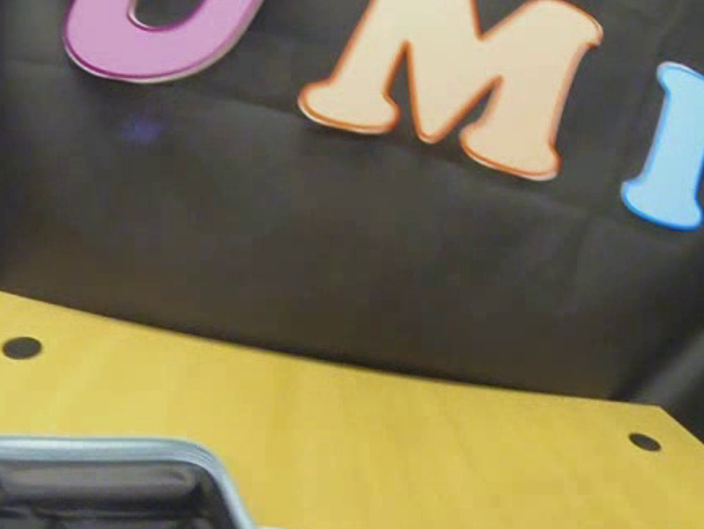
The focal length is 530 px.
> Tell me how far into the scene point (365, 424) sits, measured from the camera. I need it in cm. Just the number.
53.0
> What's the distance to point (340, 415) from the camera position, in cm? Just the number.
53.9
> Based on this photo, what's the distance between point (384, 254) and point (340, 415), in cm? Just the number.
21.7
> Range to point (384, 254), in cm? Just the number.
62.2
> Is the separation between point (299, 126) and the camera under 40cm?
No.
